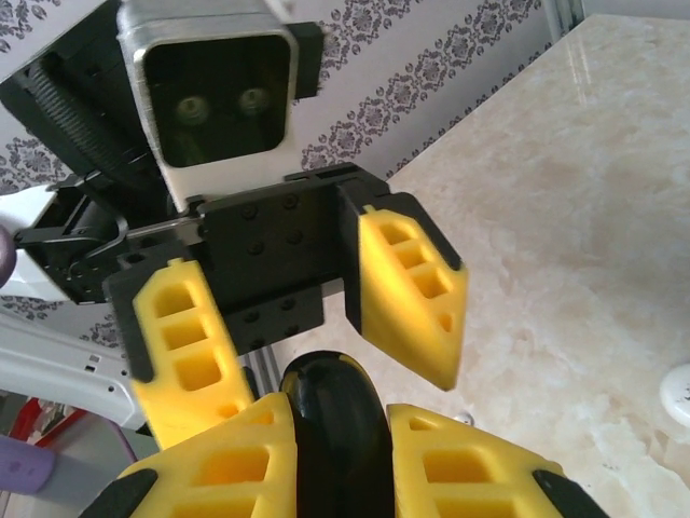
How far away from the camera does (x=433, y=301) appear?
0.130 m

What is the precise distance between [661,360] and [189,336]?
1.235 ft

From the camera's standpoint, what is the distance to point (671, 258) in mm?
381

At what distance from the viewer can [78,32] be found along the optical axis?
0.132m

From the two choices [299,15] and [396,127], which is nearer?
[299,15]

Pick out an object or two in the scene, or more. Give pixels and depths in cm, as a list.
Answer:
- round black charging case (331,426): 7.9 cm

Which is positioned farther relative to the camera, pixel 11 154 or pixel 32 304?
pixel 32 304

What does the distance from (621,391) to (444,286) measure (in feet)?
0.976

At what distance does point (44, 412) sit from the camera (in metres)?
0.808

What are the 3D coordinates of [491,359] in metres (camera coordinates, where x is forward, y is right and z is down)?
(0.417, 0.144, 0.095)

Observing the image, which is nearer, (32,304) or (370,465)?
(370,465)

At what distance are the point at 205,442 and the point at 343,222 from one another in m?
0.103

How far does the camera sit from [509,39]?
715 millimetres

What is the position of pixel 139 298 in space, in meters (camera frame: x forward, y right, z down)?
(0.116, -0.056, 0.010)

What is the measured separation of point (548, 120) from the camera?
575 millimetres

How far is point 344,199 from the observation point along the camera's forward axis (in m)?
0.156

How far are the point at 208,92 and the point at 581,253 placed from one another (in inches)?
16.67

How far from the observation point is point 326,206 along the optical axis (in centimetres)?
16.3
